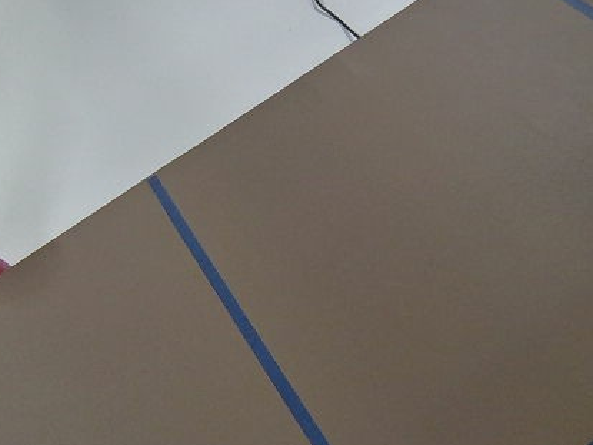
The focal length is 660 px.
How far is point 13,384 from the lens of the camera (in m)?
0.53

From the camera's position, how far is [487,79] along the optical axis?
0.57 metres

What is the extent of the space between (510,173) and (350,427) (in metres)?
0.23

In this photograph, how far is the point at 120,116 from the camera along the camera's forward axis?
32.58 inches

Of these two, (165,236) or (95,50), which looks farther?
(95,50)

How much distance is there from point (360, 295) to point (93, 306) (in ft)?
0.73

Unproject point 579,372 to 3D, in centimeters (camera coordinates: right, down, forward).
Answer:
(18.4, 9.8, 42.6)

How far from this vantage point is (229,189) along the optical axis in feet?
1.90

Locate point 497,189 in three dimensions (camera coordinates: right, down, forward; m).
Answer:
(0.156, -0.026, 0.511)

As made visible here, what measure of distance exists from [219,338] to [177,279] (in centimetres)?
6.7

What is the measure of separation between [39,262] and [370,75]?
338mm

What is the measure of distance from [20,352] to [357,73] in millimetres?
375

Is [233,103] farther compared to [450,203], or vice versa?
[233,103]

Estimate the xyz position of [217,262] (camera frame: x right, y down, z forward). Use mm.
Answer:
(-64, 33, 543)

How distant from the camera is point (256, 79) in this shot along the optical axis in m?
0.80

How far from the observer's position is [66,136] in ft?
2.73

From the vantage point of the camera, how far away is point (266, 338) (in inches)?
19.55

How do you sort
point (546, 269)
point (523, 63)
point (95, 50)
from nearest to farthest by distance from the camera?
point (546, 269), point (523, 63), point (95, 50)

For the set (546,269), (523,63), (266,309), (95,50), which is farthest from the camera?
(95,50)

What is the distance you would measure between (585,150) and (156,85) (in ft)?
1.74

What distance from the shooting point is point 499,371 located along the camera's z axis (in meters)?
0.44

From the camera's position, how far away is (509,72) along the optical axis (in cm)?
56.6
